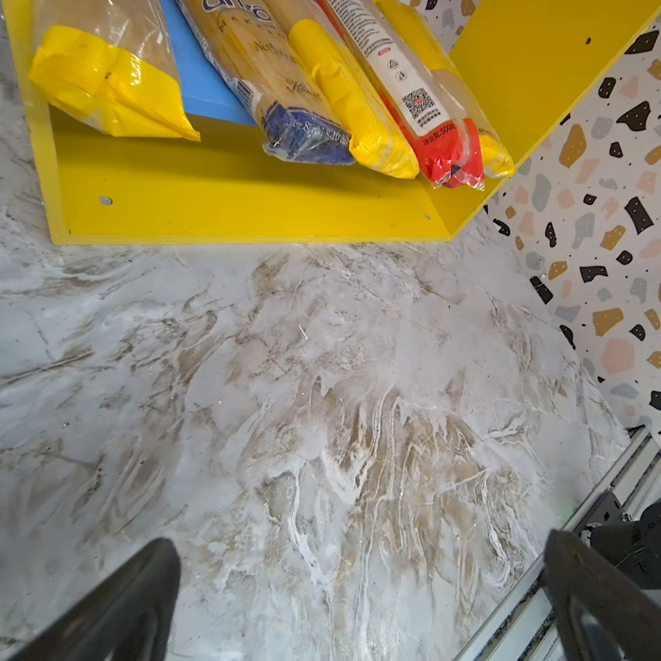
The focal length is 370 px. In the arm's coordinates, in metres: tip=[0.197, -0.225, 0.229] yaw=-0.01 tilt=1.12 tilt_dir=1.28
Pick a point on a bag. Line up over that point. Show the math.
Bag: pixel (104, 74)
Going straight down, the gripper lands at: (204, 597)
Gap right in the picture ~ -0.122 m
Gap up in the picture ~ 0.204 m
Picture right, in the arm's axes = (cos(yaw), sin(yaw)) = (cos(-0.01), sin(-0.01)) = (1.000, -0.010)
Picture up, in the arm's axes = (-sin(yaw), cos(yaw)) = (0.010, 1.000)
Move = gap right * picture right + gap up * picture up = -0.122 * (1.000, -0.010) + 0.204 * (0.010, 1.000) = (-0.120, 0.205) m
Target = tip + move = (0.197, -0.225) + (-0.120, 0.205) = (0.077, -0.020) m
Distance to move = sqrt((-0.120)**2 + 0.205**2) = 0.238 m
Lined up to begin with (within 0.02 m)? 0.238 >= 0.02, so no
